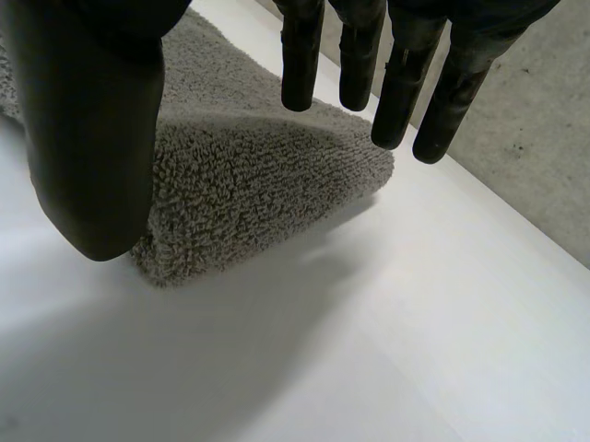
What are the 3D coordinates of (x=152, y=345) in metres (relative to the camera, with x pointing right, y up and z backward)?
(-0.075, -0.069, -0.195)

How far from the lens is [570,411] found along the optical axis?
0.304 m

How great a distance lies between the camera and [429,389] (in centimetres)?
25.8

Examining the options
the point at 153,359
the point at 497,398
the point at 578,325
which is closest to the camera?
the point at 153,359

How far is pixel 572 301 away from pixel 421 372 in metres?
0.303

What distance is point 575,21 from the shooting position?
51.1 cm

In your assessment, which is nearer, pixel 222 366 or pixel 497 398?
pixel 222 366

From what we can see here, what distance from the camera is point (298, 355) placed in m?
0.230

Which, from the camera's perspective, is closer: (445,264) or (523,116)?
(445,264)

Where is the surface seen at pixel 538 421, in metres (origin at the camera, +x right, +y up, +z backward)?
(0.194, -0.160, -0.283)

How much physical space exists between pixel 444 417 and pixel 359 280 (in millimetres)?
112

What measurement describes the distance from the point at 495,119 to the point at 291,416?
1.894 ft

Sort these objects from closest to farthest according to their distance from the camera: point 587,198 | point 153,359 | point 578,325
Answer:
point 153,359 → point 578,325 → point 587,198

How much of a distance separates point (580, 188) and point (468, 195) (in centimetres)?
17.8

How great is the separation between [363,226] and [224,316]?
0.170m

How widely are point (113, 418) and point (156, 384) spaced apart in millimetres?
25

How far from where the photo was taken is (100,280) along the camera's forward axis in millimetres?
204

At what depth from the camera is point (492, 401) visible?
27.6 centimetres

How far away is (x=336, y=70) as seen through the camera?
666mm

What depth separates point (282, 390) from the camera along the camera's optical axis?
0.211 meters

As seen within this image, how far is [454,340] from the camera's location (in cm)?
30.2

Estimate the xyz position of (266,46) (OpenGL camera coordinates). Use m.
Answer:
(-0.037, 0.254, -0.535)

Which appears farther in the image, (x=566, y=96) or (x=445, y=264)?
(x=566, y=96)
